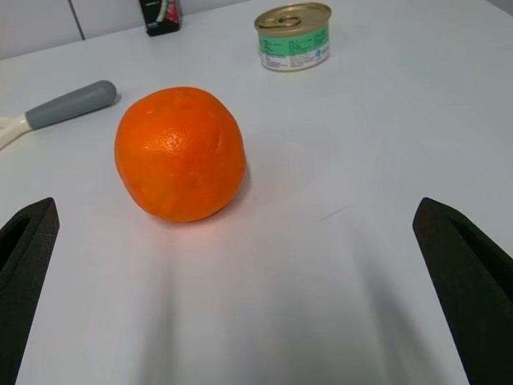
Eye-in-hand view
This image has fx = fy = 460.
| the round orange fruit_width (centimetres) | 7 |
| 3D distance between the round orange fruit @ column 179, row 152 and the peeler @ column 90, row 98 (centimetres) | 20 |
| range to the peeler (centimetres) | 40 |
